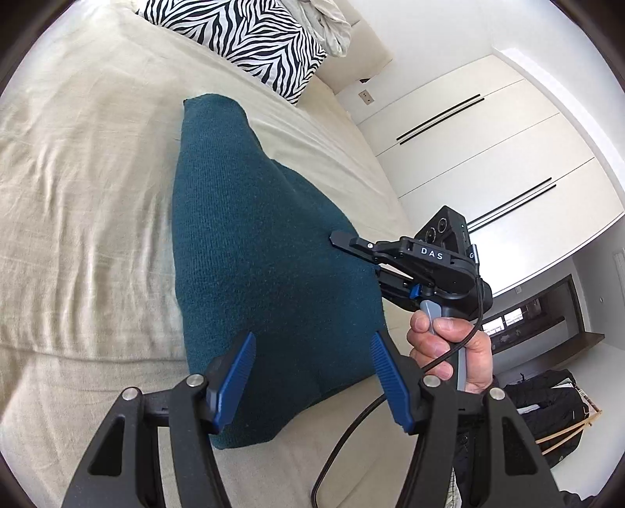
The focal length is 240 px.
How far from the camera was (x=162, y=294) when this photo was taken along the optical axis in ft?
0.46

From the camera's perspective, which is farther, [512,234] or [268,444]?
[512,234]

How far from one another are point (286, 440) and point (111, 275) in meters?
0.17

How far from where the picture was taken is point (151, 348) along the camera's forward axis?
0.12m

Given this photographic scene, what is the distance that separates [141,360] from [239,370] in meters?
0.08

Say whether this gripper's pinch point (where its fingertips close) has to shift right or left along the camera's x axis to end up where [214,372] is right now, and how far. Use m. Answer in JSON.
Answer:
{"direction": "left", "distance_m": 0.036}

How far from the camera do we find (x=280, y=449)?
14.2 cm

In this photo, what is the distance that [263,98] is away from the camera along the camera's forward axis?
16.55 inches

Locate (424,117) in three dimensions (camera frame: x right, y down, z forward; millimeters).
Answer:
(1022, -1362, 1666)

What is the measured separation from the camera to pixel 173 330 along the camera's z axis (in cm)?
13.6

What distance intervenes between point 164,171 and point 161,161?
0.042 feet

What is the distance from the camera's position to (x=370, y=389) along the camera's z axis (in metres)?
0.26

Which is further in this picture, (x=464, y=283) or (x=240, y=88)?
(x=240, y=88)

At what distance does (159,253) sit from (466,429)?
7.91 inches

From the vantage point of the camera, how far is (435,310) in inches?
8.30

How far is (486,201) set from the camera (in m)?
1.37

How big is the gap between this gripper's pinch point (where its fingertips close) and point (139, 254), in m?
0.13

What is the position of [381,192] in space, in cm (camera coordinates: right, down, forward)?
(24.5, -26.7, 78.0)

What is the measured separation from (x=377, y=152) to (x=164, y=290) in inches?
86.10

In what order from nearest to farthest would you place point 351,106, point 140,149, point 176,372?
point 176,372
point 140,149
point 351,106

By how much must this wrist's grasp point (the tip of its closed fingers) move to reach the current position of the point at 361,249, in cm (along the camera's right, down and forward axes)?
(4.7, -5.3, 8.9)

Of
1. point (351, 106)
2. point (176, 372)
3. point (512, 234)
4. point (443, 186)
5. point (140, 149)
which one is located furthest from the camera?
point (351, 106)

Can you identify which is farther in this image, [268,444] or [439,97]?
[439,97]

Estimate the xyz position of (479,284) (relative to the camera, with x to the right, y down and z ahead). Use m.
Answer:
(0.160, 0.015, 0.186)

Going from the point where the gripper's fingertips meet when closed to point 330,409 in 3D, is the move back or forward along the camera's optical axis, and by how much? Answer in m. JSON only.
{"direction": "forward", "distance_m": 0.065}

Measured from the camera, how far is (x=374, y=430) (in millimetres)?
224

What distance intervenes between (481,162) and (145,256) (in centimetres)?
208.0
